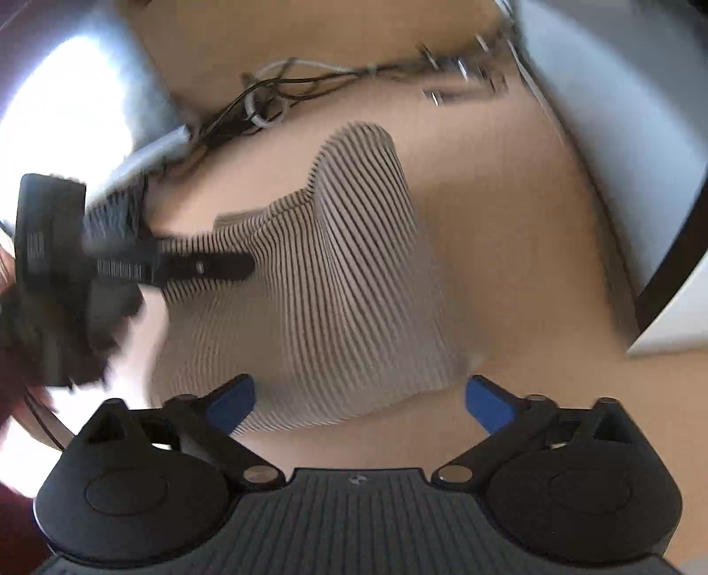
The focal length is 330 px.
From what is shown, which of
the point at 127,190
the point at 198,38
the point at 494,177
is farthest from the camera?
the point at 127,190

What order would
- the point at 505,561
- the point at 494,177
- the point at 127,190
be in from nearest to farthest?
the point at 505,561 < the point at 494,177 < the point at 127,190

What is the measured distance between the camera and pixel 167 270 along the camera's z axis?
0.173m

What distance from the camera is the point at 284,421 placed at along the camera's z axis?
0.157m

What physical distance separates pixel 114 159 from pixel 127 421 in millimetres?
447

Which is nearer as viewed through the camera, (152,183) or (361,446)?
(361,446)

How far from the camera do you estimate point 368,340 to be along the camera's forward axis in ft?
0.485

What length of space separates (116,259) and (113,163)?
32.0 centimetres

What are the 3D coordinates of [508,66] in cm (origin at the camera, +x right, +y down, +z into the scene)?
(17.6, -28.0, 29.3)

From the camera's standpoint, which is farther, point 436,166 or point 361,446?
point 436,166

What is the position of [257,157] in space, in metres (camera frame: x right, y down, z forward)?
(-0.128, -0.177, 0.370)

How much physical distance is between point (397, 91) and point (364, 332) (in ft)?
1.089

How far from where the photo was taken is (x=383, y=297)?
0.484ft

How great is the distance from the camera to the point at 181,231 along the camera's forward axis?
353 millimetres

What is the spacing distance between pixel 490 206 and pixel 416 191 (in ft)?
0.197

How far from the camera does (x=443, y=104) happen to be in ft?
0.976

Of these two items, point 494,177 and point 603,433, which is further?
point 494,177

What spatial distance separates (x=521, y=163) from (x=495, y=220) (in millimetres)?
66

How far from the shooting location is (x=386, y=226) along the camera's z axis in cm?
14.8

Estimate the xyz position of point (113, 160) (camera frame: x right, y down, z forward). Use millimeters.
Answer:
(-343, -194, 334)

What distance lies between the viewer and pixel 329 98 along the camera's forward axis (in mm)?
389

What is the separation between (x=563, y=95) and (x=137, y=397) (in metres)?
0.455

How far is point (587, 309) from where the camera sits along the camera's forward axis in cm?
15.9
